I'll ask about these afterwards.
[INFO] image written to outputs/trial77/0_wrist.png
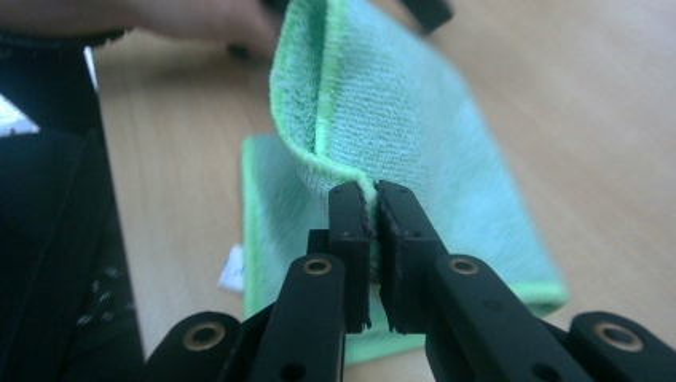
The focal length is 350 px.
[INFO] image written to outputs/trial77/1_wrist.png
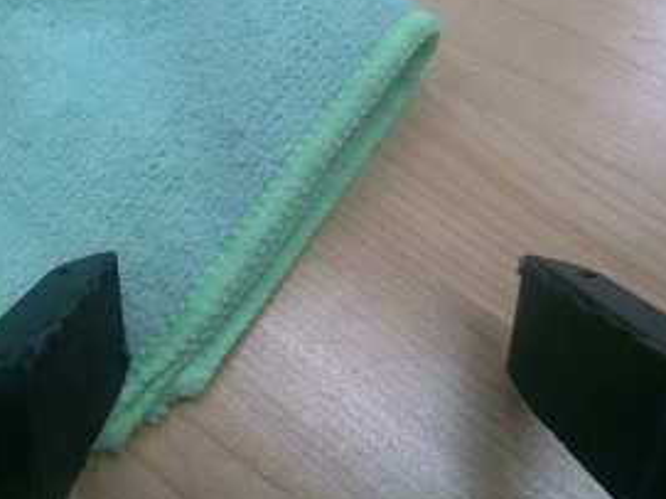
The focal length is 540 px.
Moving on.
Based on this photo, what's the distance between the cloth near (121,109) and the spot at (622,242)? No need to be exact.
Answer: 11 centimetres
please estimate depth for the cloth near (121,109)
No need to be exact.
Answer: 10 centimetres
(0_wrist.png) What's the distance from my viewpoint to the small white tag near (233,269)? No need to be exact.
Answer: 17 centimetres
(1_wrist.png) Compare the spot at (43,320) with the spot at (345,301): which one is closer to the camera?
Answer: The spot at (43,320)
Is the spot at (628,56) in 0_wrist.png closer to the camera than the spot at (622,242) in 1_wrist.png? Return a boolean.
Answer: False
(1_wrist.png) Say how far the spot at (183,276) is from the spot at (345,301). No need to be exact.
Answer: 4 centimetres
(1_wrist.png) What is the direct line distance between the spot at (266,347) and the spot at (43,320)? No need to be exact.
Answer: 5 centimetres
